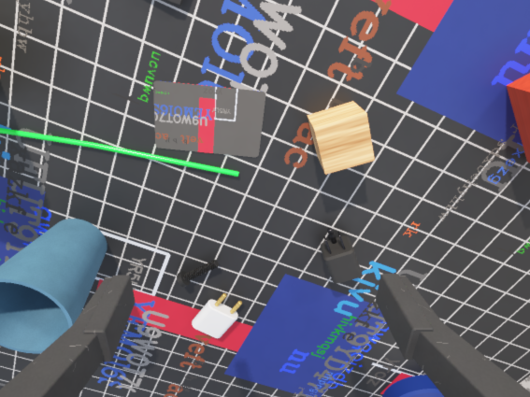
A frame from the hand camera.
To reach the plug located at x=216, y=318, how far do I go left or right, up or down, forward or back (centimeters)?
3.4 cm left, 16.9 cm down, 14.9 cm forward

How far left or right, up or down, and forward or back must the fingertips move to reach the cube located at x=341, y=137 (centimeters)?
6.4 cm right, 3.6 cm up, 11.3 cm forward

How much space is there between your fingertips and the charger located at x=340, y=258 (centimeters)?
about 16.9 cm

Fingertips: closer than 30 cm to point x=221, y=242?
yes

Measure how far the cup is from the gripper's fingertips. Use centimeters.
about 17.9 cm

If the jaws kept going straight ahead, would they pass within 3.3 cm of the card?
no

